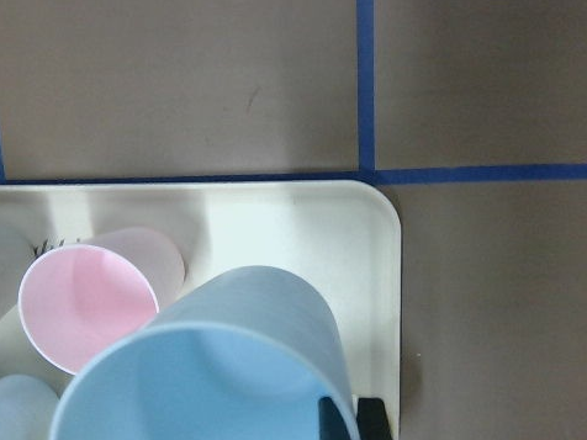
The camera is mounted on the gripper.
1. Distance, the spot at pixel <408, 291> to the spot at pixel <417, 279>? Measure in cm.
1.1
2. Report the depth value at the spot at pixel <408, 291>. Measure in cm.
41.1
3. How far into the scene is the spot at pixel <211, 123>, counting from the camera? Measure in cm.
39.6
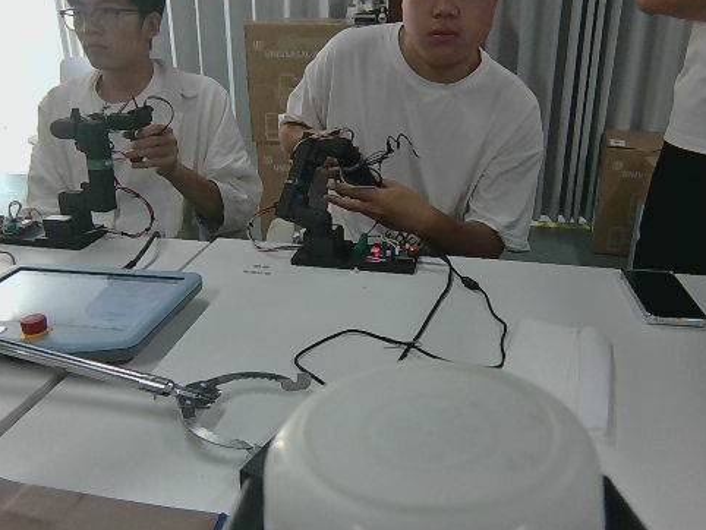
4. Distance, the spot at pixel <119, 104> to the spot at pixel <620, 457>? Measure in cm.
126.2
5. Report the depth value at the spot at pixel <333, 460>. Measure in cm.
11.4
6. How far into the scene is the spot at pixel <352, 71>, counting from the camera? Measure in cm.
137.0
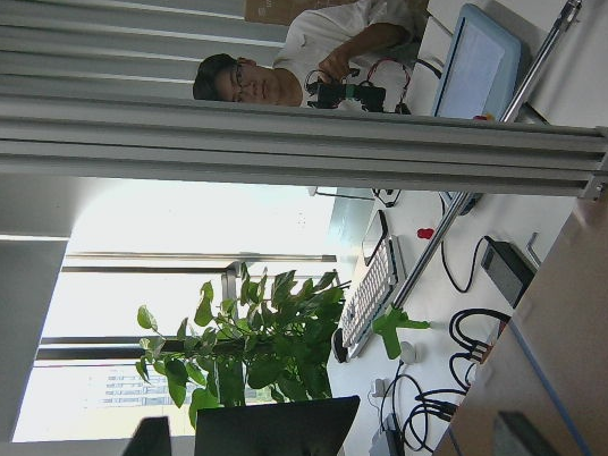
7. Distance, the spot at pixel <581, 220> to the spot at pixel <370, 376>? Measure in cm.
92.3
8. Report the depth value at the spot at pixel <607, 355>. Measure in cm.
51.1
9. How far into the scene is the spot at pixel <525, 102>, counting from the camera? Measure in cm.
77.3
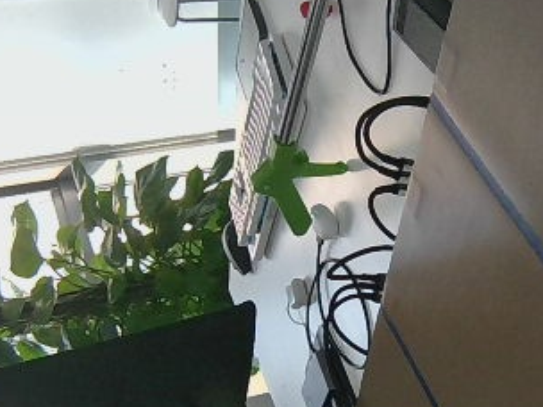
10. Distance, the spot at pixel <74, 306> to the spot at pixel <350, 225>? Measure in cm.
220.6
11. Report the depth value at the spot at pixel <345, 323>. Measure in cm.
102.0
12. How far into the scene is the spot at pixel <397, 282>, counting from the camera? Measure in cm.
73.3
